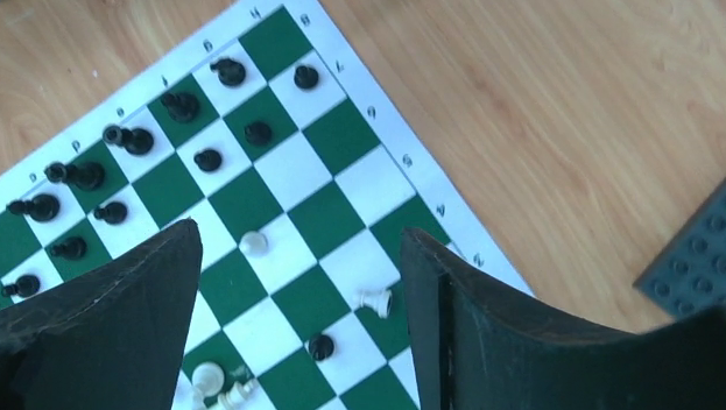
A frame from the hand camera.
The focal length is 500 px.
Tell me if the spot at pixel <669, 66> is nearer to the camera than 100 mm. no
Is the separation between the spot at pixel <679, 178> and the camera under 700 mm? yes
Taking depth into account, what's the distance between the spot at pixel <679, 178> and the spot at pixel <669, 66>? 67 mm
